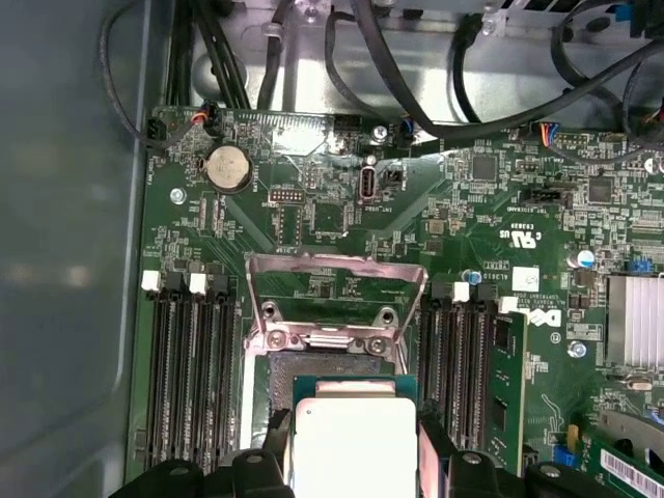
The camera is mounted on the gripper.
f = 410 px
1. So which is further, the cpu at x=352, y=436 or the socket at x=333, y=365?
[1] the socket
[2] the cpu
[1] the socket
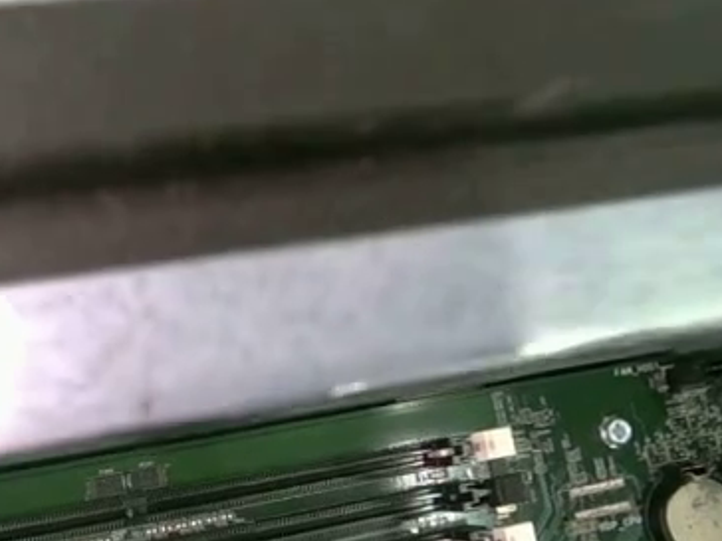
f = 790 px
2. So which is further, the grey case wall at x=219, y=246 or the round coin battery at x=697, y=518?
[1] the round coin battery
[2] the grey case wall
[1] the round coin battery
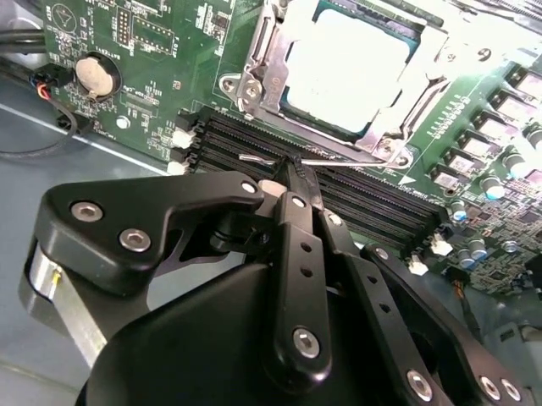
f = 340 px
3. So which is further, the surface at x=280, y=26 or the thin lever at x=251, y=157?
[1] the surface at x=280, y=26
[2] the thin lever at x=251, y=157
[2] the thin lever at x=251, y=157
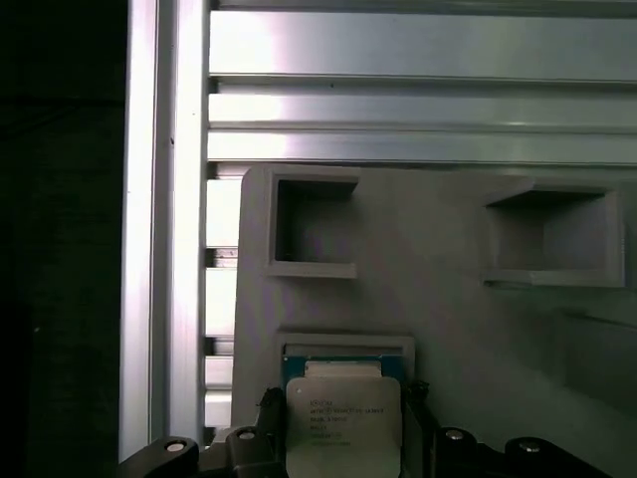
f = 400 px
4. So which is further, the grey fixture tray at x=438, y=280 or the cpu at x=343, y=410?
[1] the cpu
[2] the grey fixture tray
[2] the grey fixture tray
